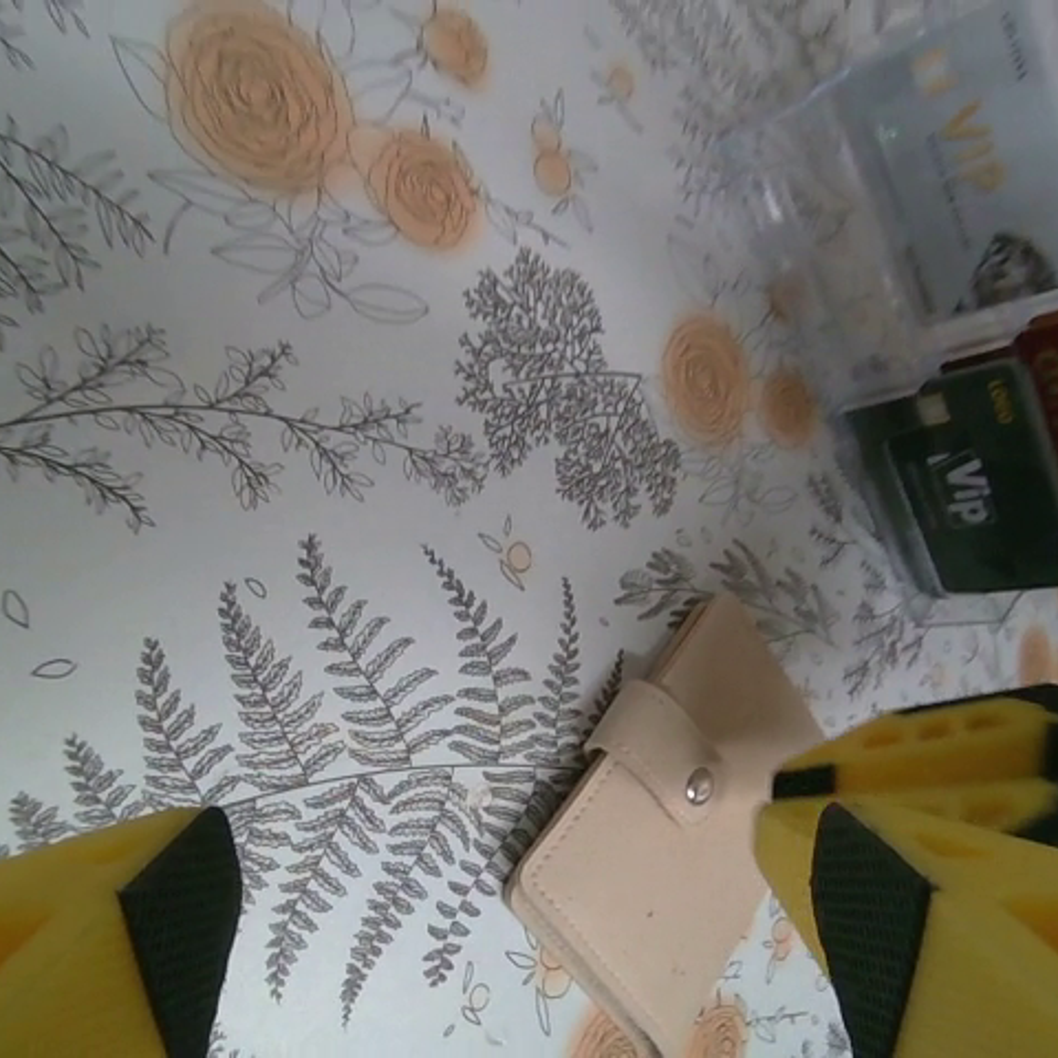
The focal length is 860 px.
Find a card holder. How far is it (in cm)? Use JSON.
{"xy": [666, 880], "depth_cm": 22.5}
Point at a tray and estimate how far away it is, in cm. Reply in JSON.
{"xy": [834, 243], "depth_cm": 31.0}
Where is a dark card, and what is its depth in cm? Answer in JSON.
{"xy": [975, 474], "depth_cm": 29.5}
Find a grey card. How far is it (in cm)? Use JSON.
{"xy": [964, 144], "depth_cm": 26.8}
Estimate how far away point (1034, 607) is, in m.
0.406
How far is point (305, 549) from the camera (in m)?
0.180
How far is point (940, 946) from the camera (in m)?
0.067
